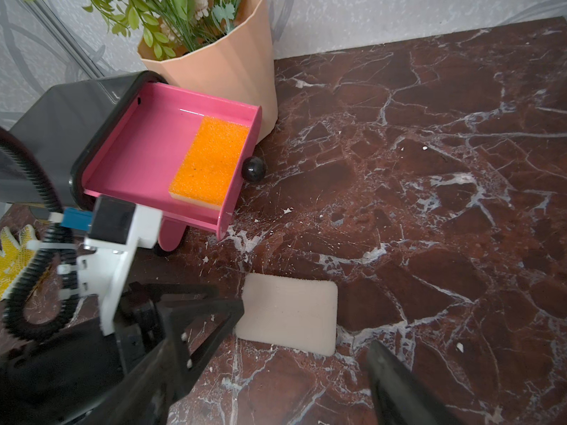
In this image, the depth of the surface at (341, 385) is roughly 25 cm.
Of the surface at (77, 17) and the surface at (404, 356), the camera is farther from the surface at (77, 17).
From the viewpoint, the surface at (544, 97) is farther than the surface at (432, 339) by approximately 11 cm.
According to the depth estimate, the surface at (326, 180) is 38 cm from the camera.
